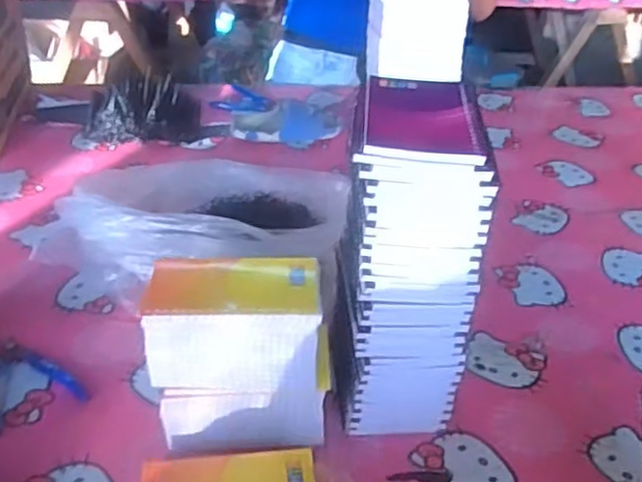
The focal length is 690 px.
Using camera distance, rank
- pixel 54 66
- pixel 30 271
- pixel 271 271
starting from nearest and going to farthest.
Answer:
pixel 271 271 → pixel 30 271 → pixel 54 66

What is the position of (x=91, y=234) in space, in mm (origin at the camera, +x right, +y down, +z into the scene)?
(-233, -8, 713)

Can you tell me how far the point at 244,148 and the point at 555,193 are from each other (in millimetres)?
481

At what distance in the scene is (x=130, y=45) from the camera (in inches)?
103.17

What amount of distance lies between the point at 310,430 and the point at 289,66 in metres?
0.938

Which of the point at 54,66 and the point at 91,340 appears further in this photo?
the point at 54,66

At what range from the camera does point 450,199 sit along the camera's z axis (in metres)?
0.476

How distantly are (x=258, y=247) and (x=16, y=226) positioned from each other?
36.7cm

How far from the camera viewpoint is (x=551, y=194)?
1006 mm

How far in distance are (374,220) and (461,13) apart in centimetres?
66.2

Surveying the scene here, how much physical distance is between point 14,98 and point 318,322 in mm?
824

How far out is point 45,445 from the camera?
601mm

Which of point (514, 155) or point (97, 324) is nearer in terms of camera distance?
point (97, 324)

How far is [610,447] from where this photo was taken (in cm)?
61.7

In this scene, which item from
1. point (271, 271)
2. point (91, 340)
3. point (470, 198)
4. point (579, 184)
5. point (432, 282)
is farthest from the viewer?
point (579, 184)

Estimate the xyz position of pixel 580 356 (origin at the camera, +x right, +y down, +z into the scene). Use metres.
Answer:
(0.272, 0.121, 0.715)

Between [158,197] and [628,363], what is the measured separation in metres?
0.560

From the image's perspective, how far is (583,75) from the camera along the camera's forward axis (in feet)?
8.788

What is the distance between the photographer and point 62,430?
0.615 m

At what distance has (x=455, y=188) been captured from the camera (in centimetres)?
46.8

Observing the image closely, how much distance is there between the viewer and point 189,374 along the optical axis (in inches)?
21.49

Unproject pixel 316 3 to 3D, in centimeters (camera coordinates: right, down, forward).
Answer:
(-0.8, -46.2, 132.4)

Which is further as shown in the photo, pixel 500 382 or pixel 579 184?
pixel 579 184
